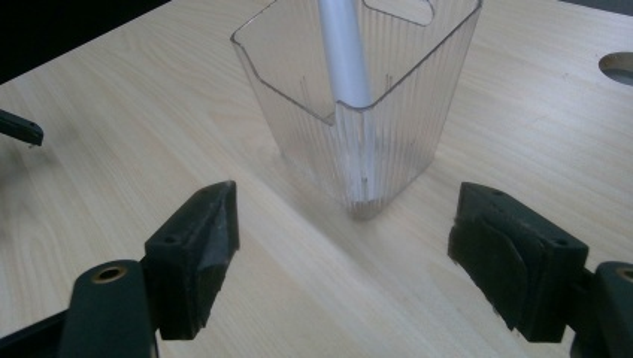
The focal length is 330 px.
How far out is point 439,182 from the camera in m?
0.235

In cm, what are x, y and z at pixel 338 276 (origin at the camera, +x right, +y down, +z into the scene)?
(1.4, 6.2, 20.5)

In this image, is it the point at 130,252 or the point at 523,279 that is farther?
the point at 130,252

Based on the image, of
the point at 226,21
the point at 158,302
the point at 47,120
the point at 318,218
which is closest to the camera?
the point at 158,302

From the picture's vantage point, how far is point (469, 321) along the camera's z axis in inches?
7.06

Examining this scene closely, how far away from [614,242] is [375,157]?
15.8 centimetres

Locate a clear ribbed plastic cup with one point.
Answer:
(394, 139)

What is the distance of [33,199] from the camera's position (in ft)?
0.925

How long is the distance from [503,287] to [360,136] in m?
0.089

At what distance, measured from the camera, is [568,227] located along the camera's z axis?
20.3 cm

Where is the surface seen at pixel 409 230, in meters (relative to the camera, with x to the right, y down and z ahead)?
(0.063, 0.035, 0.217)

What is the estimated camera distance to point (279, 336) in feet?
0.618

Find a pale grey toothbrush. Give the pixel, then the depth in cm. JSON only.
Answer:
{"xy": [344, 51], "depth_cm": 19.9}

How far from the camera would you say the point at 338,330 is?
0.610ft

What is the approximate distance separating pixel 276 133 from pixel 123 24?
45.1cm

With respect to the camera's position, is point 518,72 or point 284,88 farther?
point 518,72

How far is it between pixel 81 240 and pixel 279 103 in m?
0.193

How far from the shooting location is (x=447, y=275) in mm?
196

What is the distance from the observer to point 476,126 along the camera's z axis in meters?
0.262
